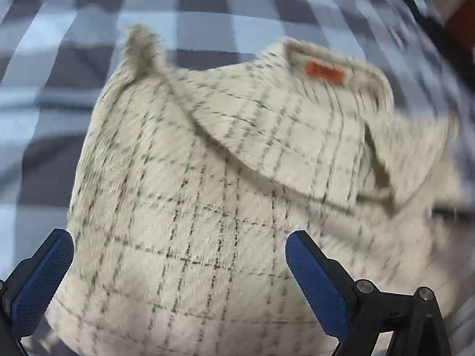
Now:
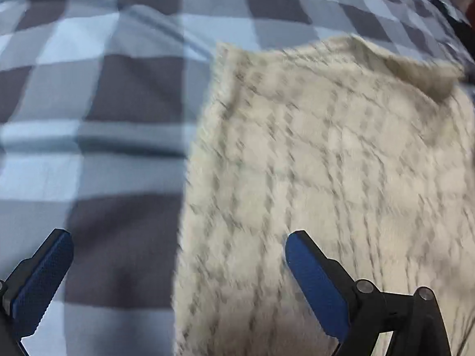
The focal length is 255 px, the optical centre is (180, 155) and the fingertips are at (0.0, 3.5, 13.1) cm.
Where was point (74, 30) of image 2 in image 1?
[43, 26]
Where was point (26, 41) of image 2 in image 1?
[8, 35]
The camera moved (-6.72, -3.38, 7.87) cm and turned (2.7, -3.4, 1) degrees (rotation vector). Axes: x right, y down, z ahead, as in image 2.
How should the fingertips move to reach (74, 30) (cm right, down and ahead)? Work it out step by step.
In image 1: (43, 26)
Lens distortion: too large to triangulate
Estimated depth ≈ 23.6 cm
Right of the camera ≈ -11.6 cm
Down from the camera ≈ -13.6 cm
From the fingertips = (right, down, depth) − fingertips = (-11.6, -13.6, 23.6) − (0.0, 3.5, 13.1) = (-11.6, -17.1, 10.5) cm
Between the fingers? no
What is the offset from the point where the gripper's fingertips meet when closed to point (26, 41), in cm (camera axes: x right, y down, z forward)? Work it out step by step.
In image 1: (8, 35)
Lens distortion: too large to triangulate
Estimated depth ≈ 23.5 cm
Right of the camera ≈ -17.9 cm
Down from the camera ≈ -13.3 cm
From the fingertips = (right, down, depth) − fingertips = (-17.9, -13.3, 23.5) − (0.0, 3.5, 13.1) = (-17.9, -16.8, 10.4) cm
Between the fingers? no
